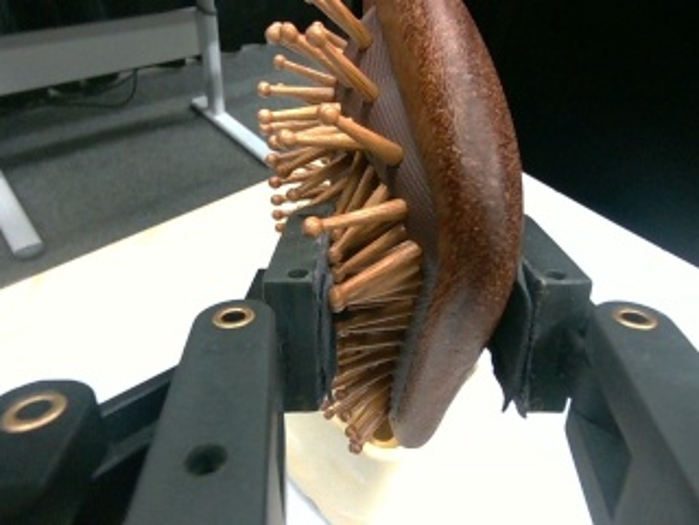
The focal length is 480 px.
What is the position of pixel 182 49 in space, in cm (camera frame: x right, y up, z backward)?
(-54.9, 70.3, -158.7)

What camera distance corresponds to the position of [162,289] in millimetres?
379

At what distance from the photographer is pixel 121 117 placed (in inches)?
69.19

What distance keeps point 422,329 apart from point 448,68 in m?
0.04

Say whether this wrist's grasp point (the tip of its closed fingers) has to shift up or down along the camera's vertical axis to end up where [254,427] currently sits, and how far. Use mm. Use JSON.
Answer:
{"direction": "down", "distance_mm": 17}

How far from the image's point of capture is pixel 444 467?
0.29m

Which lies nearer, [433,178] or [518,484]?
[433,178]

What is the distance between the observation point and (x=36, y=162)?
1.51 m

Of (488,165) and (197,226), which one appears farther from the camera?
(197,226)

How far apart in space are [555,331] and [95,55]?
1.67 m

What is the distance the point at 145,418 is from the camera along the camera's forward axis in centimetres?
7.1

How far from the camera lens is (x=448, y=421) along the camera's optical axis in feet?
1.04

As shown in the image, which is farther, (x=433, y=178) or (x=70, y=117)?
(x=70, y=117)

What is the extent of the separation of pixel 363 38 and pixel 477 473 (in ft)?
0.91

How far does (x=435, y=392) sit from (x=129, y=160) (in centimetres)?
167.9

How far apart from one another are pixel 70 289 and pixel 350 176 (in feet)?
1.16

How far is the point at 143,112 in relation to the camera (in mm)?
1790

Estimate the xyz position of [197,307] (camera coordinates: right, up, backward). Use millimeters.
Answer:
(-116, -34, -369)

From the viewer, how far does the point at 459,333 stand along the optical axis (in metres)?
0.09

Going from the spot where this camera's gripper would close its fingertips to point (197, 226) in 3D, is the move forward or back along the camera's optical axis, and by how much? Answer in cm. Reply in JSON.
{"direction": "forward", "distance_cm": 34.2}

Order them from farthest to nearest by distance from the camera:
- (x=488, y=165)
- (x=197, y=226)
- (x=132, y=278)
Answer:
1. (x=197, y=226)
2. (x=132, y=278)
3. (x=488, y=165)

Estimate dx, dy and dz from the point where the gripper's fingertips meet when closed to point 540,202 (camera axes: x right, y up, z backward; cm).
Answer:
(19.5, 6.8, -40.0)

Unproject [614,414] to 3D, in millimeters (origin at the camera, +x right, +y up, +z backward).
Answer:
(38, -22, -65)

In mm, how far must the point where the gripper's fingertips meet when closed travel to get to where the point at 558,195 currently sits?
473

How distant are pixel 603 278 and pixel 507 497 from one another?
0.24m

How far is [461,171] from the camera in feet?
0.24

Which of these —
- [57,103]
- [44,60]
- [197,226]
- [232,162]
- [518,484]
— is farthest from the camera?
[57,103]
